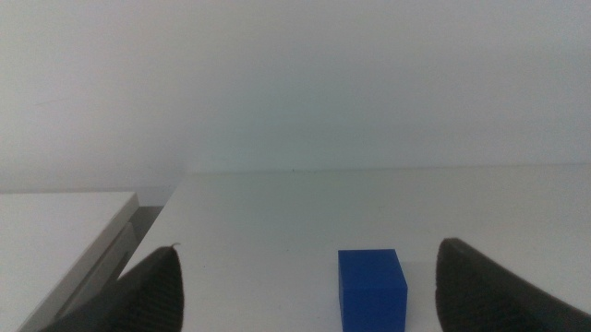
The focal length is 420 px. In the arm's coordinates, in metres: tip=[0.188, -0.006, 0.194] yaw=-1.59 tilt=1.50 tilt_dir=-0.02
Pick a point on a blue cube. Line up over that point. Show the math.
Blue cube: at (372, 282)
Where the gripper would land: below the picture
Gap right in the picture ≈ 0.055 m
Gap up in the picture ≈ 0.157 m
Picture right, in the arm's axes = (cos(yaw), sin(yaw)) = (cos(-1.59), sin(-1.59)) = (-0.019, -1.000)
Picture up, in the arm's axes = (-sin(yaw), cos(yaw)) = (1.000, -0.019)
Move = gap right × picture right + gap up × picture up = 0.055 × (-0.019, -1.000) + 0.157 × (1.000, -0.019) = (0.156, -0.058) m
New position = tip + move = (0.188, -0.006) + (0.156, -0.058) = (0.344, -0.064) m
Distance to move = √(0.156² + (-0.058)²) = 0.166 m
Lined up already (within 0.02 m)? 0.166 ≥ 0.02, so no
